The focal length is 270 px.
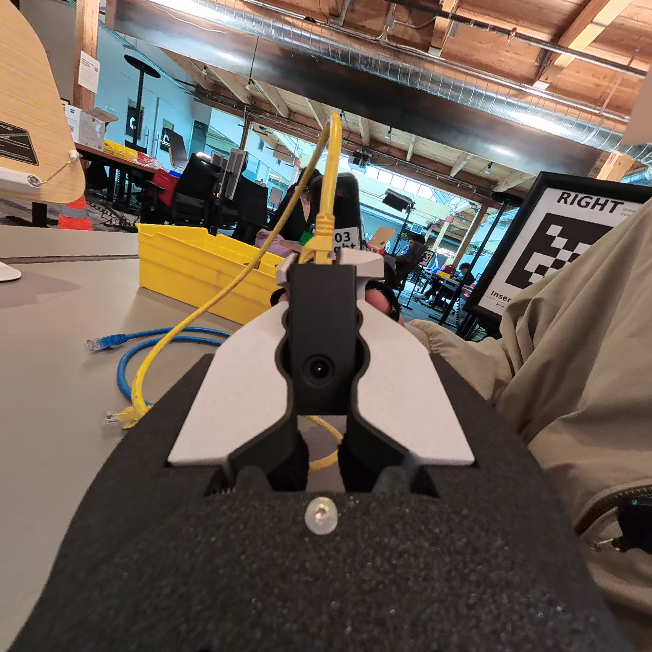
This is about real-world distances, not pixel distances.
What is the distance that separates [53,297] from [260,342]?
41.5 cm

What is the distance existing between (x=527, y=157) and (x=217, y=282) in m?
4.664

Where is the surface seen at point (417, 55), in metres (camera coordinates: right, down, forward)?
(1.009, -2.975, 3.005)

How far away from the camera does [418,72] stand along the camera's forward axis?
300.8cm

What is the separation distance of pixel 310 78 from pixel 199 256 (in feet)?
15.261

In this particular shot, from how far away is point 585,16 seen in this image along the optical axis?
239.8 centimetres

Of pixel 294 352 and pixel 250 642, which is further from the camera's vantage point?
pixel 294 352

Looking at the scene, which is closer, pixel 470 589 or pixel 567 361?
pixel 470 589

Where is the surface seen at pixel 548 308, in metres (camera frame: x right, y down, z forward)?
(0.281, -0.022, 0.345)

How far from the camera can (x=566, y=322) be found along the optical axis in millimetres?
299

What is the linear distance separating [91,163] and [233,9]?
3149mm

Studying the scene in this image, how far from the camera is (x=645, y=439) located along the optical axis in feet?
0.681

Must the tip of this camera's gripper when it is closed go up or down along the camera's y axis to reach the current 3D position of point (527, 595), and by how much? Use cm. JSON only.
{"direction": "down", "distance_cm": 5.0}

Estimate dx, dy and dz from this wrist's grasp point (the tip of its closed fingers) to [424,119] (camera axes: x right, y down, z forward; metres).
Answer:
(1.300, -2.714, 3.457)

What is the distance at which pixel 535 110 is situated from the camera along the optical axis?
2.879 metres

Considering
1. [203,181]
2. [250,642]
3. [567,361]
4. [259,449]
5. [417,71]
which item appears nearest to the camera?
[250,642]

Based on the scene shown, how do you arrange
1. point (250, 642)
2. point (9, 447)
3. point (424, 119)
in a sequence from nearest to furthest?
point (250, 642) < point (9, 447) < point (424, 119)

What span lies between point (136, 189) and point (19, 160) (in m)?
4.855

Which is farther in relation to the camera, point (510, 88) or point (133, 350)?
point (510, 88)

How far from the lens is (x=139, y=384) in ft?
0.772

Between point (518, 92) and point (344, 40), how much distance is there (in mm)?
1996

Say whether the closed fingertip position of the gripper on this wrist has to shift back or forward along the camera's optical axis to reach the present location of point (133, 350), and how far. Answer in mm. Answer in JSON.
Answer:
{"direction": "forward", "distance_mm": 157}

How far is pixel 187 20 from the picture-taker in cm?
381.8

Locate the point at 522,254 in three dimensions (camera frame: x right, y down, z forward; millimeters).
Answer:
(413, -150, 576)

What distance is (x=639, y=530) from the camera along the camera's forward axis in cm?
18.4

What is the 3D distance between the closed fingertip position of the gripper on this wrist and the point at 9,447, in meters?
0.228

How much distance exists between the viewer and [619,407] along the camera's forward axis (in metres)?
0.230
